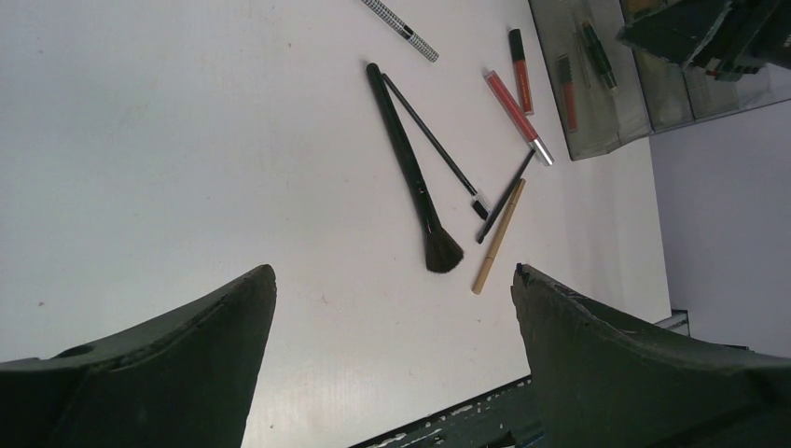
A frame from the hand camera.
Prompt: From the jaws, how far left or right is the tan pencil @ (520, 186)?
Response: right by 141 millimetres

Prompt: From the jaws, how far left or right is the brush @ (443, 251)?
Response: right by 43 millimetres

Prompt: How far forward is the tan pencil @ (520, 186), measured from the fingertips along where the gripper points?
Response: approximately 241 millimetres

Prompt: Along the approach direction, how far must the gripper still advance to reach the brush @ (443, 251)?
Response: approximately 128 millimetres

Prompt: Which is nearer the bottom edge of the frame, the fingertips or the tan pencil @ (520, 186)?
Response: the fingertips

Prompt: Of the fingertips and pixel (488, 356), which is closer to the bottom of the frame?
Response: pixel (488, 356)

